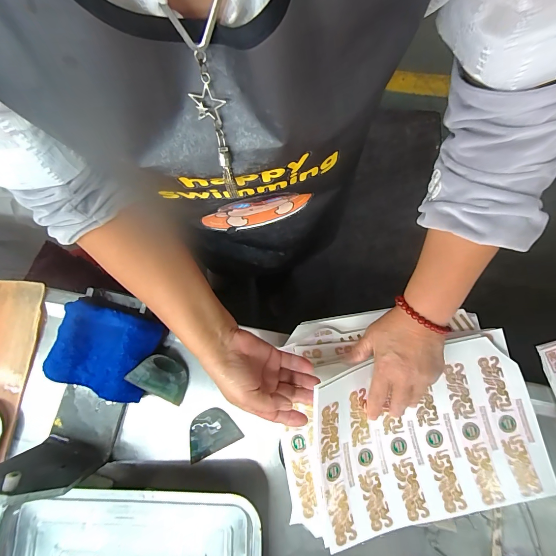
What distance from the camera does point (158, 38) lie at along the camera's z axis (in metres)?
0.142

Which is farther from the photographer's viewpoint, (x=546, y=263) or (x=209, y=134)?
(x=546, y=263)

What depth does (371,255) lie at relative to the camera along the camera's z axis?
1123mm

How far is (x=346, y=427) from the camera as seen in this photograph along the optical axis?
0.378m

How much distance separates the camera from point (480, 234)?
0.271m

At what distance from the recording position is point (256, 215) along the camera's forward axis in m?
0.352

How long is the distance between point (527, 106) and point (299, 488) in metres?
0.460

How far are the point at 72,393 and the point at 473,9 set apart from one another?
63.6 cm

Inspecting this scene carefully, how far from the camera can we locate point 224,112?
17.7 centimetres

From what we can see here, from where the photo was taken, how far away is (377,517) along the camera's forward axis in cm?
37.8

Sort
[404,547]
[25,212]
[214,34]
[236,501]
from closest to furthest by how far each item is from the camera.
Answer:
[214,34] → [236,501] → [404,547] → [25,212]

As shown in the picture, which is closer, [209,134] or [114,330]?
[209,134]

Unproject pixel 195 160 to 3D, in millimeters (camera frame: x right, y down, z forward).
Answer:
(-53, -76, 192)

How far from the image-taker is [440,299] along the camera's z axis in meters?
0.325

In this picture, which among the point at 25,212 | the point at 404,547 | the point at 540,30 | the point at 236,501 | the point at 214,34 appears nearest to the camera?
the point at 214,34

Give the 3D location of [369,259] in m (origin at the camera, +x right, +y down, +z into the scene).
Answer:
(0.344, -0.069, 1.121)

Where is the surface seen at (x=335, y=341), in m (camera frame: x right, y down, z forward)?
(0.087, 0.097, 0.455)

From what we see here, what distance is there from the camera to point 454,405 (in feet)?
1.322

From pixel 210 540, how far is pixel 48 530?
0.220 m

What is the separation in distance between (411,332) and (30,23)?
0.377 m

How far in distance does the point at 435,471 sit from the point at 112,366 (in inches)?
18.41

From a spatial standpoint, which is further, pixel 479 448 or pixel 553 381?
pixel 553 381

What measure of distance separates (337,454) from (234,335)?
0.654ft
